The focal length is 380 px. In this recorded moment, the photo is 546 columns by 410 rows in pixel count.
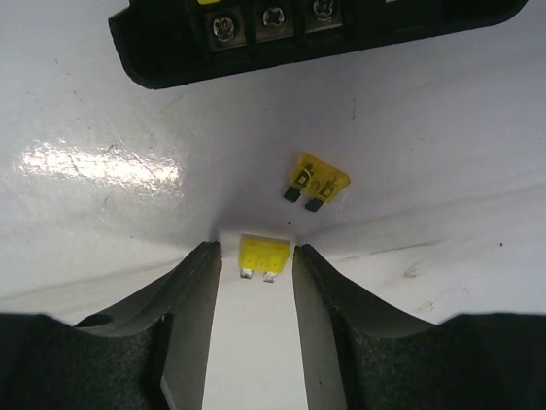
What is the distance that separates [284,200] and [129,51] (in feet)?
0.245

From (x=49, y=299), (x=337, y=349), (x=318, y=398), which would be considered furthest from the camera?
(x=49, y=299)

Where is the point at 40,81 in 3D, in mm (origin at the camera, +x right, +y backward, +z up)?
(-70, -112, 37)

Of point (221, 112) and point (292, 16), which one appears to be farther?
point (221, 112)

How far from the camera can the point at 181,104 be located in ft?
0.388

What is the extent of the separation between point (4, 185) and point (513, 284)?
206 millimetres

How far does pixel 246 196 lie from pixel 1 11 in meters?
0.090

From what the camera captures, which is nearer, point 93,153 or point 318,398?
point 318,398

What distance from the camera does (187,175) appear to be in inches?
5.18

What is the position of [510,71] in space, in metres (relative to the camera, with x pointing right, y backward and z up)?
(0.073, -0.118, 0.041)

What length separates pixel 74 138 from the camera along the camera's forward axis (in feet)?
0.401

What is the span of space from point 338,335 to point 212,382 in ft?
0.499

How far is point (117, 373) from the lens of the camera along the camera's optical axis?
0.049 metres

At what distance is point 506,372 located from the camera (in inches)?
1.23

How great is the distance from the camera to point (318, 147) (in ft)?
0.421

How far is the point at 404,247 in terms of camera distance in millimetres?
153

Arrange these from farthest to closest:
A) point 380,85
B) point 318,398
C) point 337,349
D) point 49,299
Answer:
point 49,299 > point 380,85 > point 318,398 > point 337,349

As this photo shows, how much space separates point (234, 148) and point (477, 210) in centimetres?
9.4

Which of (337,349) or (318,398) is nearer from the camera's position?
(337,349)

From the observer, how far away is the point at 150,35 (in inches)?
3.24

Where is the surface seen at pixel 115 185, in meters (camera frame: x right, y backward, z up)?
(-0.055, -0.132, 0.007)

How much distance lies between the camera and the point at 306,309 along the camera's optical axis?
0.349ft

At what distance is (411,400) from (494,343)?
16mm
